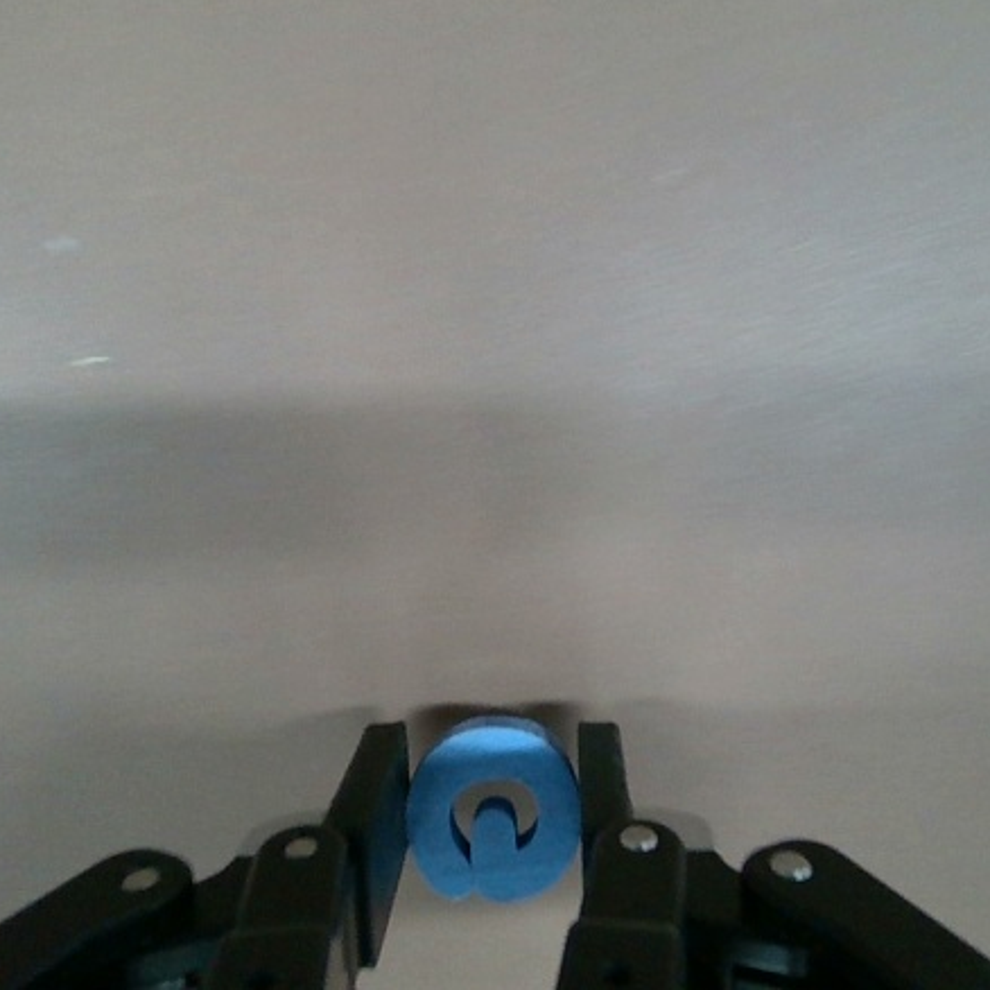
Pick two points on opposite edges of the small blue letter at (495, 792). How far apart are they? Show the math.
Real size ~ 2.9 cm
Endpoints: (495, 715), (495, 900)
Apparent size = 900 - 715 = 185 px
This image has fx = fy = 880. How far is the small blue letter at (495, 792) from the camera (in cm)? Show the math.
Distance from the camera = focal length * real size / apparent size = 880 * 2.9 / 185 = 13.8 cm
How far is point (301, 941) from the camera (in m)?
0.090
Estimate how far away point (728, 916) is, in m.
0.107
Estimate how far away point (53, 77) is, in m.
0.158
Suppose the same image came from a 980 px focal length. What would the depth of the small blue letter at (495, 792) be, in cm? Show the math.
Distance from the camera = focal length * real size / apparent size = 980 * 2.9 / 185 = 15.4 cm
